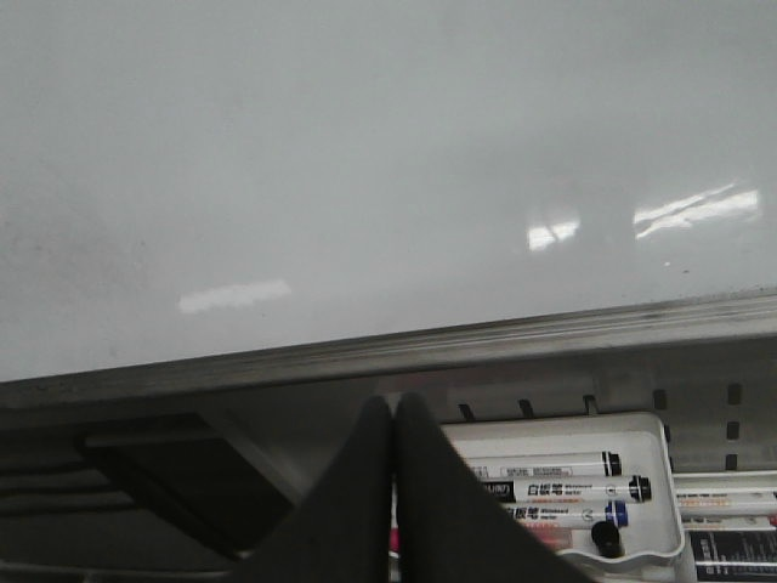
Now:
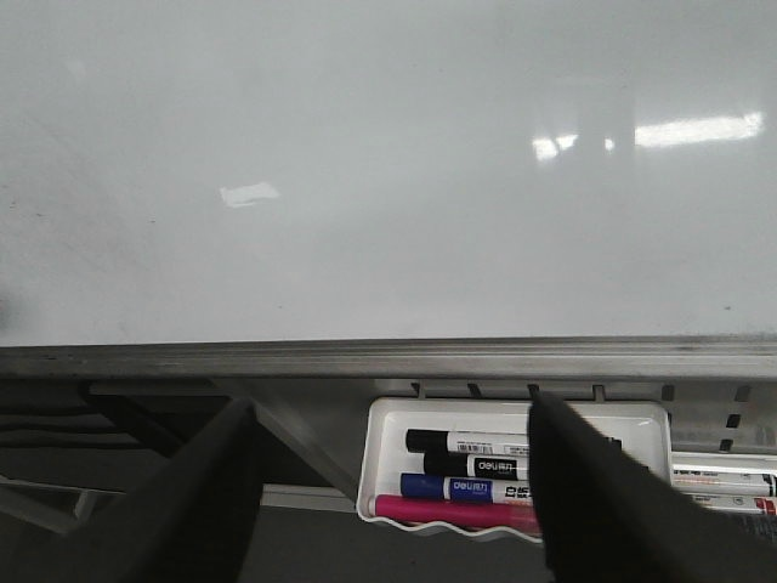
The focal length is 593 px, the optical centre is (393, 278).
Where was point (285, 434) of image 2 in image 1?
[282, 481]
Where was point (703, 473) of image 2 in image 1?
[712, 494]
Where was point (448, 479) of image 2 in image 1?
hidden
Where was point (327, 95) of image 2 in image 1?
[299, 106]
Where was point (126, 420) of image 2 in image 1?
[123, 477]
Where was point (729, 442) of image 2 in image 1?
[733, 458]
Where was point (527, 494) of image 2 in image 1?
[525, 514]
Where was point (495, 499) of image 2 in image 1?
hidden
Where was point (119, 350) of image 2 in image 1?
[109, 374]
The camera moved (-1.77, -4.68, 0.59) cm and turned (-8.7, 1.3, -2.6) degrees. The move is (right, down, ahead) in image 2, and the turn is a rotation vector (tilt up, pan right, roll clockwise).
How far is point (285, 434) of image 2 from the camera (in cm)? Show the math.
Match in image 1: (282, 481)
Lens distortion: small
Without the rotation = (282, 481) rotated by (8.7, -1.3, 2.6) degrees = (266, 380)
Disparity in y = 380 - 434 = -54 px
Pixels from centre = 380 - 278 = 102 px
Depth = (focal length * move down - pixels from centre * move ahead) / disparity = (593 * (-4.68) - 102 * 0.59) / (-54) = (-2775.24 - 60.18) / (-54) = -2835.42 / (-54) = 52.5 cm
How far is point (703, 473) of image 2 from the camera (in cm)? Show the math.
Match in image 1: (712, 494)
Lens distortion: small
Without the rotation = (712, 494) rotated by (8.7, -1.3, 2.6) degrees = (674, 408)
Disparity in y = 408 - 473 = -65 px
Pixels from centre = 408 - 278 = 130 px
Depth = (focal length * move down - pixels from centre * move ahead) / disparity = (593 * (-4.68) - 130 * 0.59) / (-65) = (-2775.24 - 76.7) / (-65) = -2851.94 / (-65) = 43.9 cm
